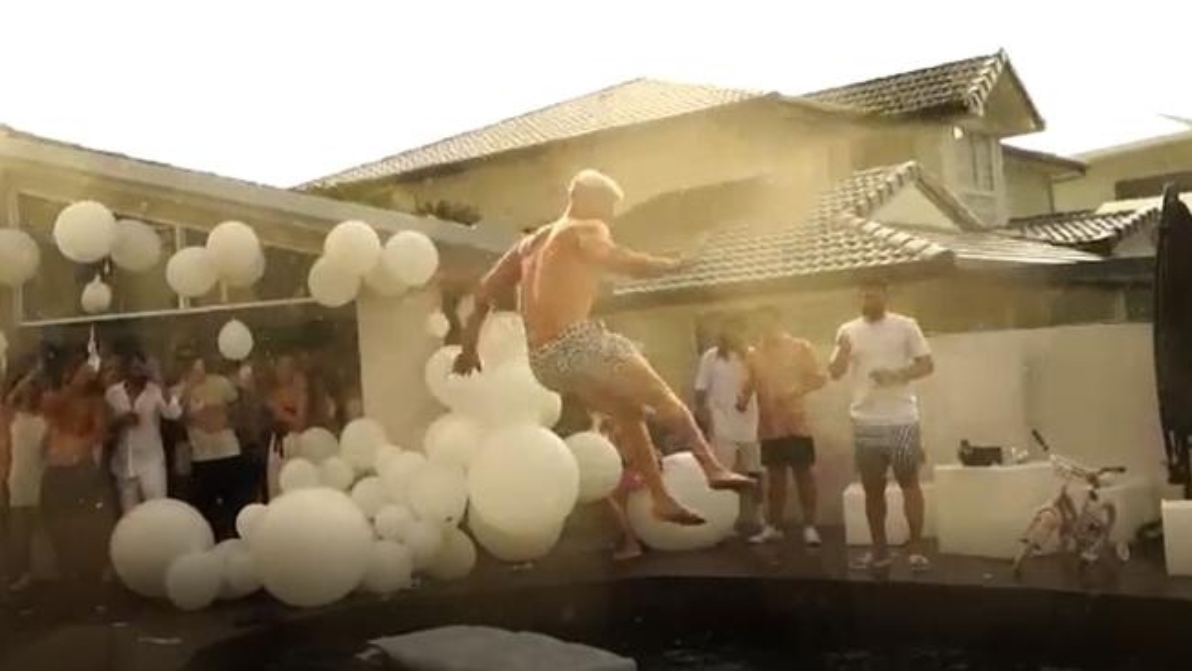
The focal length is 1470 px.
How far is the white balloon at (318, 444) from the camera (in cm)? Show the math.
Edges: (298, 444), (338, 444)
Actual size: about 14.5 cm
Size in the image = 338 - 298 = 40 px
Distance = focal length * actual size / size in the image = 1470 * 14.5 / 40 = 532.9 cm
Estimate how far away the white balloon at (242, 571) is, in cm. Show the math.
Edges: (239, 545), (239, 597)
Actual size: about 16.6 cm
Size in the image = 597 - 545 = 52 px
Distance = focal length * actual size / size in the image = 1470 * 16.6 / 52 = 469.3 cm
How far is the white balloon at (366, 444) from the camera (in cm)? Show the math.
Edges: (376, 420), (349, 464)
Actual size: about 18.5 cm
Size in the image = sqrt((376 - 349)^2 + (464 - 420)^2) = 52 px
Distance = focal length * actual size / size in the image = 1470 * 18.5 / 52 = 523.0 cm
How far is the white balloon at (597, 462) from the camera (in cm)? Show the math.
Edges: (587, 430), (602, 499)
Actual size: about 23.6 cm
Size in the image = sqrt((602 - 587)^2 + (499 - 430)^2) = 71 px
Distance = focal length * actual size / size in the image = 1470 * 23.6 / 71 = 488.6 cm
